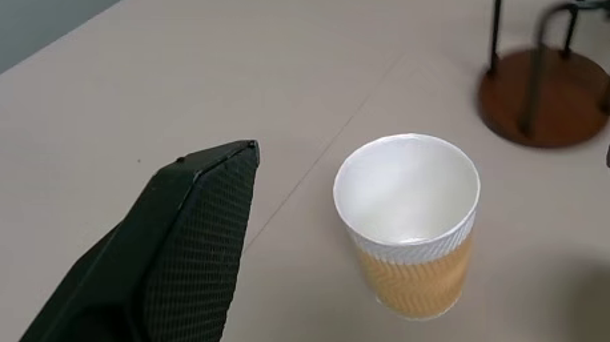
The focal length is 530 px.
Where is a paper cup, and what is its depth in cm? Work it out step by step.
Pixel: (406, 189)
Endpoints: (388, 306), (415, 135)
Span in the image = √((415 - 388)² + (306 - 135)²) = 173 px
Real span ≈ 9.4 cm
Distance = focal length · real span / span in the image = 530 · 9.4 / 173 = 28.8 cm
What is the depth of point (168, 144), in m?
0.426
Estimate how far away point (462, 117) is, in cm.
40.7
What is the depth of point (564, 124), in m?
0.375
